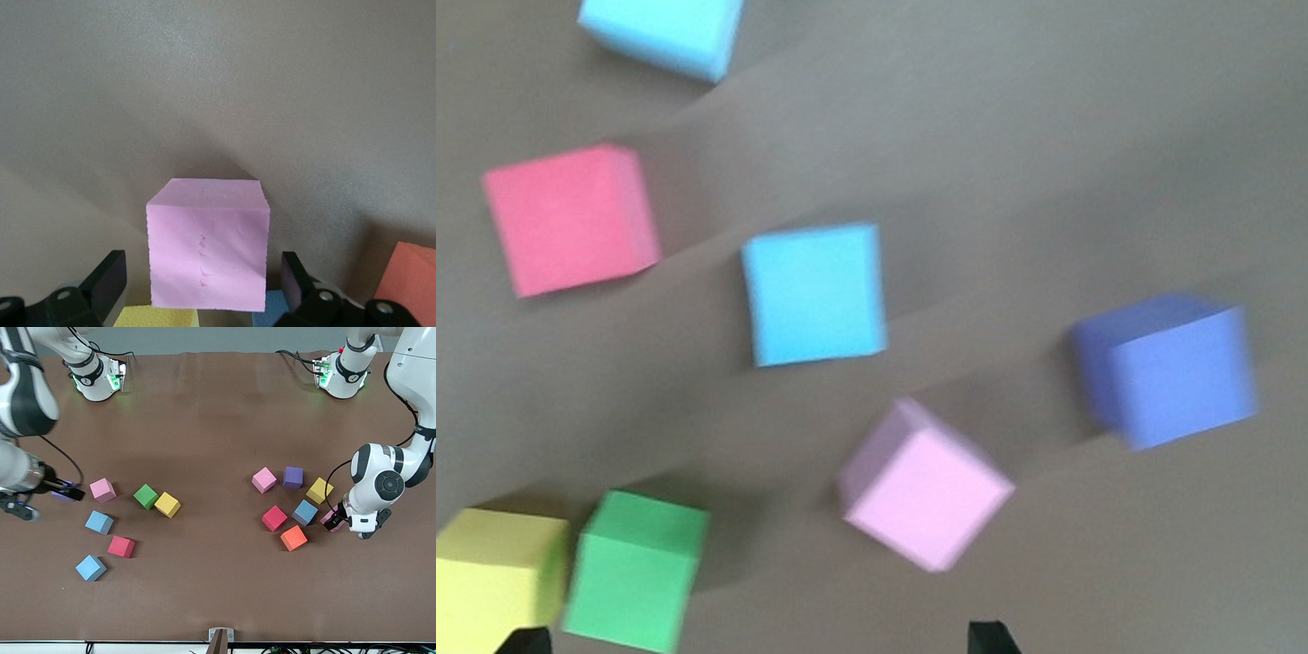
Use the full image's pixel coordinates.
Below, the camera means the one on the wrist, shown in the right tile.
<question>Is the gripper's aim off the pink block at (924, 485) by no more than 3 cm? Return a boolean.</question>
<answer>False</answer>
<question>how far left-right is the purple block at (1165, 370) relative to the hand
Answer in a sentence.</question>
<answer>The side offset from the fingertips to the purple block at (1165, 370) works out to 19.5 cm to the right.</answer>
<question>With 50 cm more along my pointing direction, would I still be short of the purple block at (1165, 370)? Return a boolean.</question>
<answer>False</answer>
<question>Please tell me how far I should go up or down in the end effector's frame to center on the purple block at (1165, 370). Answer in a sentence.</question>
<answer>In the end effector frame, the vertical misalignment between the approach axis and the purple block at (1165, 370) is 4.2 cm up.</answer>
